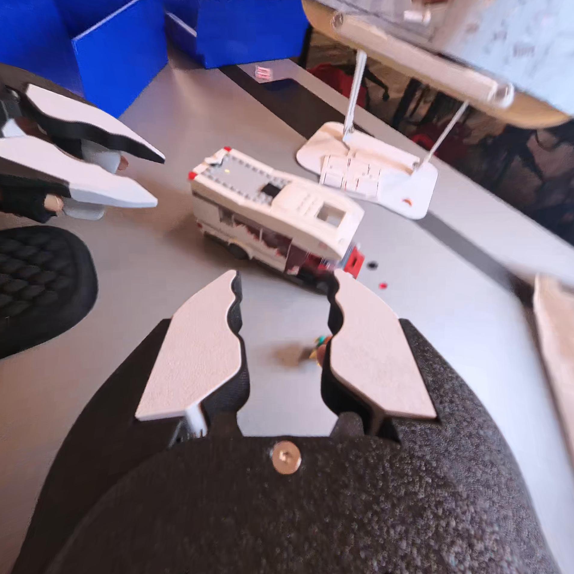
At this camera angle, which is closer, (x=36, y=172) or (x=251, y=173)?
(x=36, y=172)

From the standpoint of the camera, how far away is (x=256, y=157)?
0.382m

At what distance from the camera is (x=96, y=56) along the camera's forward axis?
0.999 feet

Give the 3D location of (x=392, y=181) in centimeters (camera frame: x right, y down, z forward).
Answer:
(17.4, -17.4, 40.1)

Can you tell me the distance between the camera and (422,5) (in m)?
0.239

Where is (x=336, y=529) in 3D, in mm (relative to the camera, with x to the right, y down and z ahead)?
(8, 41, 40)

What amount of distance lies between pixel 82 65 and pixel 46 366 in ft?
1.117

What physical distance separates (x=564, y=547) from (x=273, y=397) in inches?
10.20

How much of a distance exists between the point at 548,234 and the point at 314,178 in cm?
40.1

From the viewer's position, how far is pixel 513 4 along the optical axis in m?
0.209

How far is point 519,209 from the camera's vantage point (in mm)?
1603

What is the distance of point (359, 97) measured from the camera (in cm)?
188.6

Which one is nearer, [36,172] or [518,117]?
[36,172]

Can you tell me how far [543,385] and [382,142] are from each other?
437 millimetres

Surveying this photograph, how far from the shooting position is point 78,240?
250mm

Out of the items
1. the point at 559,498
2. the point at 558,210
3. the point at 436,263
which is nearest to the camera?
the point at 559,498

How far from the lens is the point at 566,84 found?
0.727ft

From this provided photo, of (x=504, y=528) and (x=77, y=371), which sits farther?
(x=77, y=371)

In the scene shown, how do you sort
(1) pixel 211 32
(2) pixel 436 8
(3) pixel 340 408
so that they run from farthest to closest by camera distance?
(1) pixel 211 32 → (2) pixel 436 8 → (3) pixel 340 408

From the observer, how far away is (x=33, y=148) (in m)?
0.161

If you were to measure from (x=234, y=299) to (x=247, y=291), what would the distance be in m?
0.164

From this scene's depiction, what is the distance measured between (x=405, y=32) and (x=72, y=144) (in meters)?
0.343

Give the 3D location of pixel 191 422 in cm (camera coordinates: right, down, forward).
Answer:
(-2.4, 3.5, 6.2)
